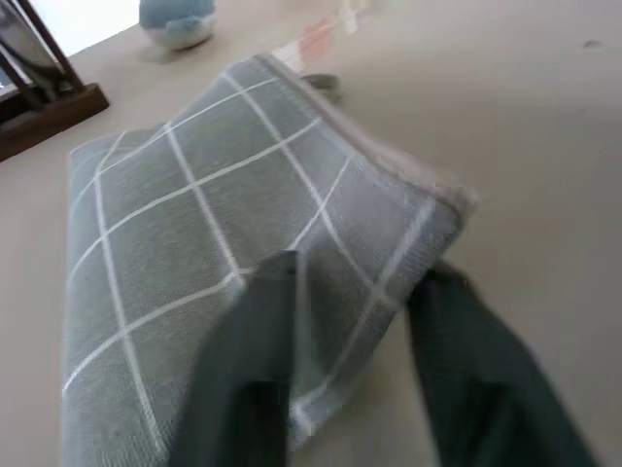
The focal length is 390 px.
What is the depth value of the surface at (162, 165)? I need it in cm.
15.2 centimetres

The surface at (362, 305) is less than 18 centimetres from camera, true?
Yes

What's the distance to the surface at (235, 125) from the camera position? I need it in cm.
15.0 centimetres

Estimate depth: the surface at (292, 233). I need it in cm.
11.3 centimetres

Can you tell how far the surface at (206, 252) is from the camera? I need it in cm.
11.7 centimetres

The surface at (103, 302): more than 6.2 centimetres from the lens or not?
Yes

